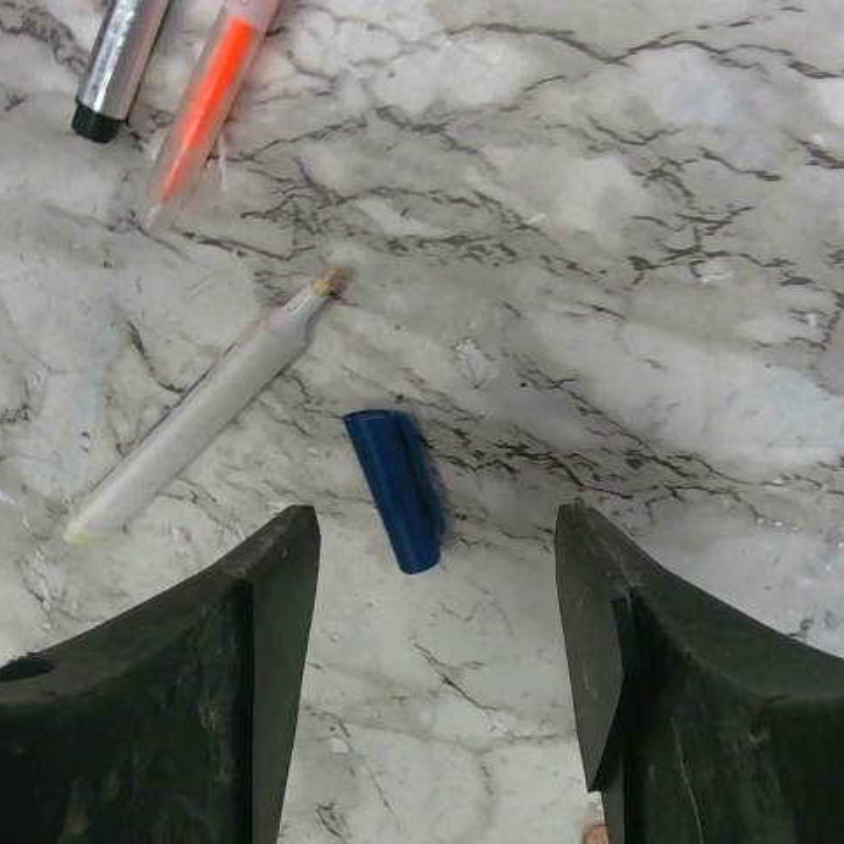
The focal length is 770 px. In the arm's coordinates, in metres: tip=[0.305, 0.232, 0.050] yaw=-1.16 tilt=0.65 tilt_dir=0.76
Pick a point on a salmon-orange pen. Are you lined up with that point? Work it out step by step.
Salmon-orange pen: at (232, 48)
Spot straight below the gripper: (483, 463)
Gap right in the picture ≈ -0.053 m
Gap up in the picture ≈ 0.093 m
Picture right, in the arm's axes = (cos(yaw), sin(yaw)) = (cos(-1.16), sin(-1.16)) = (0.399, -0.917)
Picture up, in the arm's axes = (-sin(yaw), cos(yaw)) = (0.917, 0.399)
Move = gap right × picture right + gap up × picture up = -0.053 × (0.399, -0.917) + 0.093 × (0.917, 0.399) = (0.064, 0.086) m
Goal = tip + move = (0.305, 0.232) + (0.064, 0.086) = (0.369, 0.318) m
Length of the move = √(0.064² + 0.086²) = 0.107 m
Lined up (within 0.02 m)? 0.107 ≥ 0.02, so no
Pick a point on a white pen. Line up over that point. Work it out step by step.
White pen: at (268, 347)
Spot straight below the gripper: (483, 463)
Gap right in the picture ≈ -0.049 m
Gap up in the picture ≈ 0.029 m
Picture right, in the arm's axes = (cos(yaw), sin(yaw)) = (cos(-1.16), sin(-1.16)) = (0.399, -0.917)
Picture up, in the arm's axes = (-sin(yaw), cos(yaw)) = (0.917, 0.399)
Move = gap right × picture right + gap up × picture up = -0.049 × (0.399, -0.917) + 0.029 × (0.917, 0.399) = (0.007, 0.057) m
Goal = tip + move = (0.305, 0.232) + (0.007, 0.057) = (0.312, 0.289) m
Length of the move = √(0.007² + 0.057²) = 0.057 m
Already lined up (within 0.02 m)? 0.057 ≥ 0.02, so no
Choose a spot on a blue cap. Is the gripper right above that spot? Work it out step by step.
Blue cap: at (382, 429)
Spot straight below the gripper: (483, 463)
Gap right in the picture ≈ -0.022 m
Gap up in the picture ≈ 0.010 m
Picture right, in the arm's axes = (cos(yaw), sin(yaw)) = (cos(-1.16), sin(-1.16)) = (0.399, -0.917)
Picture up, in the arm's axes = (-sin(yaw), cos(yaw)) = (0.917, 0.399)
Move = gap right × picture right + gap up × picture up = -0.022 × (0.399, -0.917) + 0.010 × (0.917, 0.399) = (0.000, 0.024) m
Goal = tip + move = (0.305, 0.232) + (0.000, 0.024) = (0.305, 0.256) m
Length of the move = √(0.000² + 0.024²) = 0.024 m
Lined up (within 0.02 m)? 0.024 ≥ 0.02, so no
